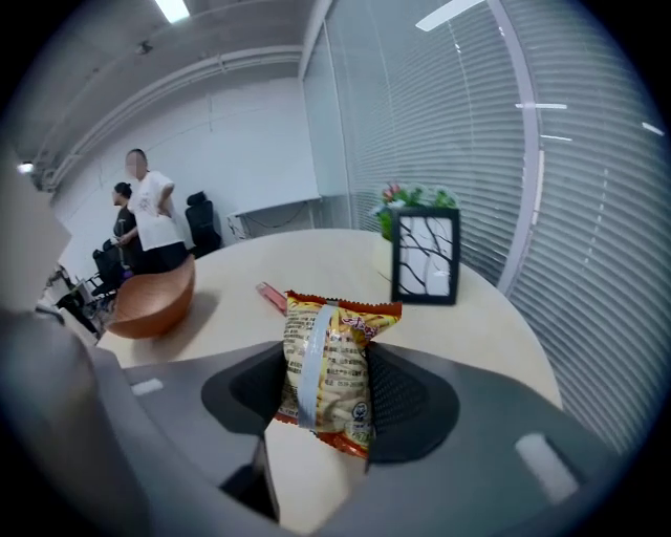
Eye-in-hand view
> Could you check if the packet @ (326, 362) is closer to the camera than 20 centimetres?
Yes.
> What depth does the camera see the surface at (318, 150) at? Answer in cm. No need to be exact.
153
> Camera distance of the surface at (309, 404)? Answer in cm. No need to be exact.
7
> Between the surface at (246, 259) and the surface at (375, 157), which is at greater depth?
surface at (375, 157)
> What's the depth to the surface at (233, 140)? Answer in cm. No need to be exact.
155
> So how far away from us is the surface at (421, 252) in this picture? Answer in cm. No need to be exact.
23
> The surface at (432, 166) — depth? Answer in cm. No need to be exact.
44
